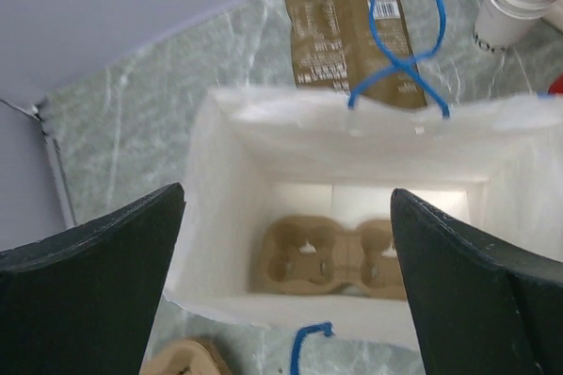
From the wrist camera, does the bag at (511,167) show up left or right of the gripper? right
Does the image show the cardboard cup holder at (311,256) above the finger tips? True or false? False
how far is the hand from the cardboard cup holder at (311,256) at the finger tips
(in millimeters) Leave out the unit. 357
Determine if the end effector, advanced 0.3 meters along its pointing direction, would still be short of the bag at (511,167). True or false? False
